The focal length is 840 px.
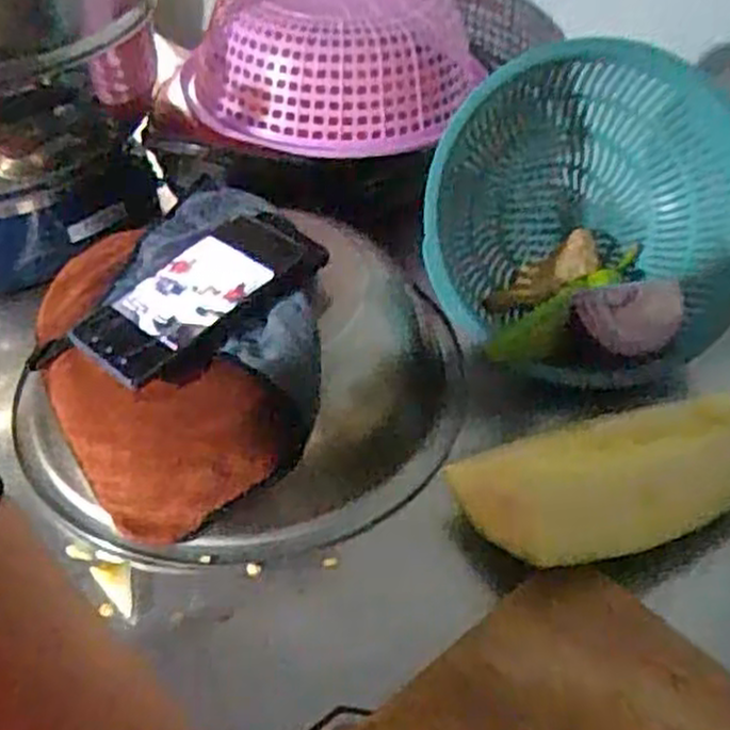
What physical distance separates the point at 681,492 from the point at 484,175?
0.309 metres

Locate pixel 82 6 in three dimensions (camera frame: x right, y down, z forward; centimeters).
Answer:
(-25.9, -32.8, 73.5)

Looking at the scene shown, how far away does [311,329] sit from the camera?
0.586 metres

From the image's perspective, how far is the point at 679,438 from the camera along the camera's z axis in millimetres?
570

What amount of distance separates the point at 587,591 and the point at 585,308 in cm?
23.1

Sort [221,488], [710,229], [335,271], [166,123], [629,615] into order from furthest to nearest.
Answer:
1. [166,123]
2. [710,229]
3. [335,271]
4. [221,488]
5. [629,615]

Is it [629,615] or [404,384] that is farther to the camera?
[404,384]

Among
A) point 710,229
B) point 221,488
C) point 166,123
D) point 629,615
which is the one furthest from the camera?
point 166,123

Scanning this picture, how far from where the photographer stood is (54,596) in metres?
0.376

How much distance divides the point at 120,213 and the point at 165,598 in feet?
1.345

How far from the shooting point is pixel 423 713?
0.489 metres

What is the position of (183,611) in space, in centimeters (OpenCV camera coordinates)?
(-12.1, 16.3, 56.3)

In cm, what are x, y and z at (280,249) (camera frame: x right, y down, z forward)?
(-6.4, -8.8, 63.3)

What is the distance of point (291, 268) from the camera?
0.622m

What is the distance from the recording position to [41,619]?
37.4 centimetres

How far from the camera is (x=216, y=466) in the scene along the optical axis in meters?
0.564

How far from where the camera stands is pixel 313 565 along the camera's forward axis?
1.901 feet

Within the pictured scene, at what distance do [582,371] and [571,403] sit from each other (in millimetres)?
26

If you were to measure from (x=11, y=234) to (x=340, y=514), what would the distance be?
450 millimetres

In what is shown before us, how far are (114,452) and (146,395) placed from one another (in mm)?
51

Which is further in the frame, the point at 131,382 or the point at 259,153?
the point at 259,153

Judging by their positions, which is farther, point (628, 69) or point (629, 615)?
point (628, 69)

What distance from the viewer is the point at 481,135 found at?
2.276 ft
